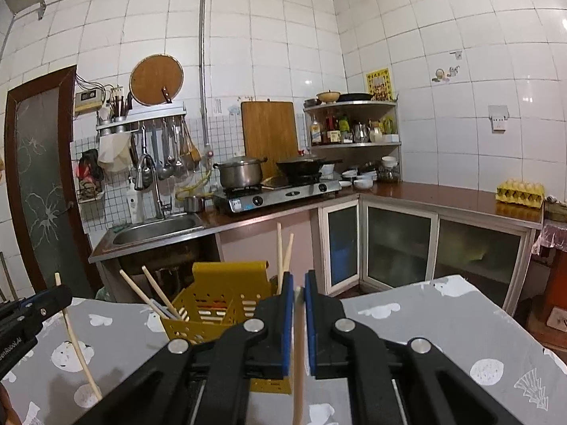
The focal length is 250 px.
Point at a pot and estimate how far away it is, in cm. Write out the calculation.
Pixel: (240, 172)
Edge pixels: (239, 156), (242, 188)
Size in the image = √((242 - 239)² + (188 - 156)²) = 32 px
True size ≈ 17.5 cm
Depth = focal length × true size / size in the image = 250 × 17.5 / 32 = 136.7 cm
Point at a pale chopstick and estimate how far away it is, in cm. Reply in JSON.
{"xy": [160, 294], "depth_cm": 24.7}
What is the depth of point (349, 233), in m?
1.55
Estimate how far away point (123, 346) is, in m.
0.32
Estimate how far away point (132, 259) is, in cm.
94.3
